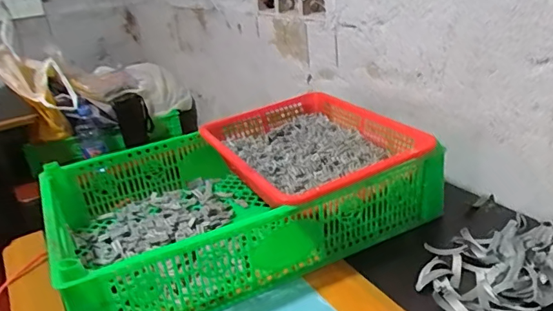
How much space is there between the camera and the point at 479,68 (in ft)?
2.045

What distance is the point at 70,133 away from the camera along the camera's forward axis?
135.4 cm

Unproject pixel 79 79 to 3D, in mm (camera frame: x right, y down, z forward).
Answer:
(-578, -224, 1372)

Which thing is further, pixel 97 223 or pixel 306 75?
pixel 306 75

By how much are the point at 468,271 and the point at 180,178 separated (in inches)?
16.93

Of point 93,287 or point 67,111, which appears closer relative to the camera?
point 93,287

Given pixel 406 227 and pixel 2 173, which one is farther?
pixel 2 173

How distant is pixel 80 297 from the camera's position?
42.2 cm

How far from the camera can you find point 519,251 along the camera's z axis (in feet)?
1.695

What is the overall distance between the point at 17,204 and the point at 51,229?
1282 mm

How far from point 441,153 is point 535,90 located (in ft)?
0.430

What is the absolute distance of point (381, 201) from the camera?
580mm

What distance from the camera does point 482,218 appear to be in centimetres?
62.2

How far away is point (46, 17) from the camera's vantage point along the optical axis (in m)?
1.653

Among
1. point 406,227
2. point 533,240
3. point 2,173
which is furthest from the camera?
point 2,173

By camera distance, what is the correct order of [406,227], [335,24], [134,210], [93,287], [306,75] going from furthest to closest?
[306,75], [335,24], [134,210], [406,227], [93,287]

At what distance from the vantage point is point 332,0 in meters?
0.852

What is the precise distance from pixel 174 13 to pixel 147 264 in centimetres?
115.8

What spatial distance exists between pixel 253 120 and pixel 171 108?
0.861 metres

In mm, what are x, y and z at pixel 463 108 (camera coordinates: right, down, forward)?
(265, -66, 662)

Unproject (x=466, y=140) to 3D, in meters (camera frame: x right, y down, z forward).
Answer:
(0.273, -0.022, 0.671)

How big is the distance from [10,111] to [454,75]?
121.3cm

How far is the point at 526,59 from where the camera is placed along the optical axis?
565 millimetres
